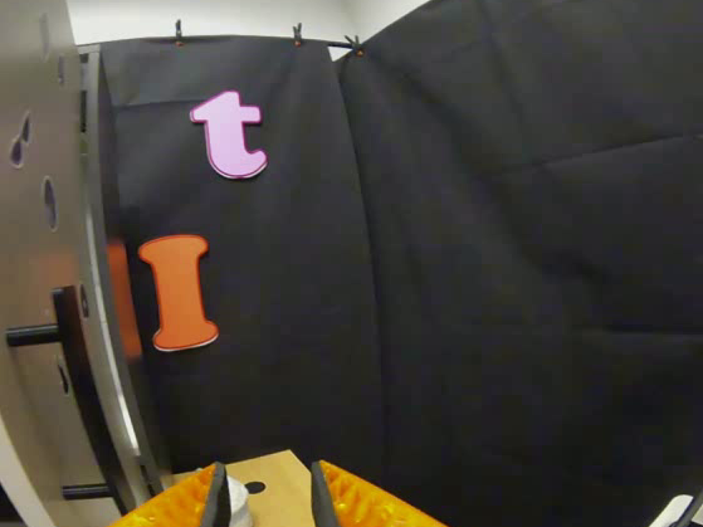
### From the point at [175, 269], how far is the point at [239, 377]? Measure in centimetres.
About 10.9 cm.

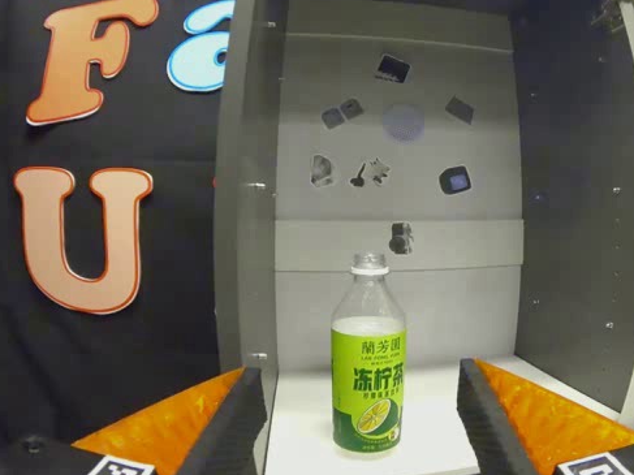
### From the white shelf seen at [427, 437], how far is the green label seen at [369, 358]? Measure in centimetres.
About 14.0 cm.

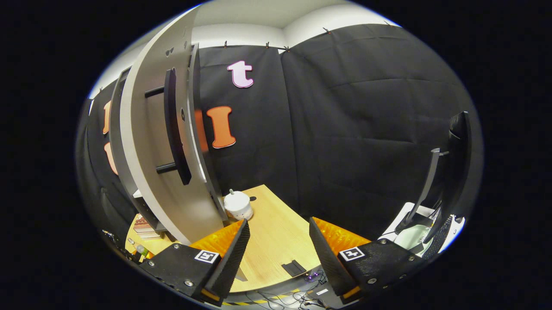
### From the black cloth wall seen at [353, 129], how far is the point at [371, 90]? Measure in centimetres.
About 9.0 cm.

